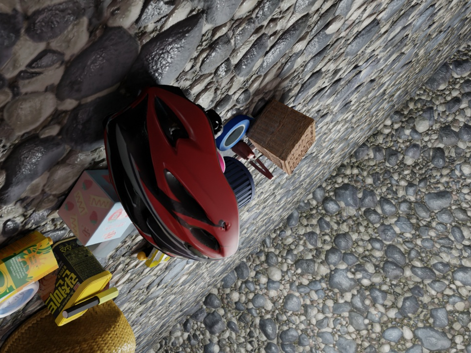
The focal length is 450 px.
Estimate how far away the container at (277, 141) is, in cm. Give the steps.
Endpoints: (255, 117), (306, 153)
Actual size ~ 14.9 cm
Size in pixels = sqrt((306 - 255)**2 + (153 - 117)**2) = 62 px
Distance from the camera = focal length * actual size / size in pixels = 450 * 14.9 / 62 = 108.1 cm
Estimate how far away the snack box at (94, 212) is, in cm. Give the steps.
Endpoints: (83, 171), (113, 239)
Actual size ~ 11.9 cm
Size in pixels = sqrt((113 - 83)**2 + (239 - 171)**2) = 74 px
Distance from the camera = focal length * actual size / size in pixels = 450 * 11.9 / 74 = 72.4 cm
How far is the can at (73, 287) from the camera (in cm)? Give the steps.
Endpoints: (53, 244), (89, 308)
Actual size ~ 13.6 cm
Size in pixels = sqrt((89 - 53)**2 + (308 - 244)**2) = 73 px
Distance from the camera = focal length * actual size / size in pixels = 450 * 13.6 / 73 = 83.8 cm
